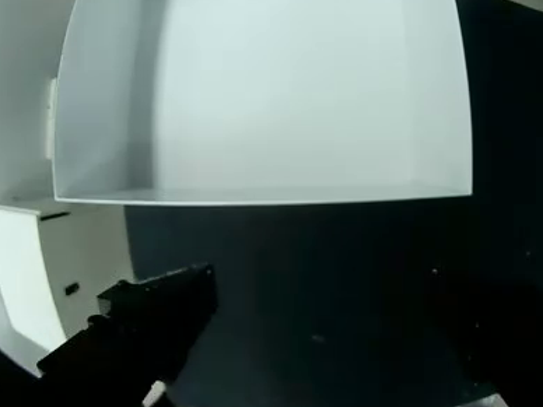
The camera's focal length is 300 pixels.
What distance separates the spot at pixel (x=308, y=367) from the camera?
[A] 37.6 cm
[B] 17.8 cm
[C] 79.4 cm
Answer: A
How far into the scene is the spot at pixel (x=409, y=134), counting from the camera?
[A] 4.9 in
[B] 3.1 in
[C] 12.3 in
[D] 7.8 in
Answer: C
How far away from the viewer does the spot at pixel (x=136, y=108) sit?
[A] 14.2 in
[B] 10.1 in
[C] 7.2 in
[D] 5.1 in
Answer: A
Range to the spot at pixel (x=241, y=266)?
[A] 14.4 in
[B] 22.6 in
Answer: A
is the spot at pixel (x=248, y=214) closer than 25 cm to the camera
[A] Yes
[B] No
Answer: B
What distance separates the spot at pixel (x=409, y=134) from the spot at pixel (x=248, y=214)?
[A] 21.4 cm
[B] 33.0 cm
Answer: A
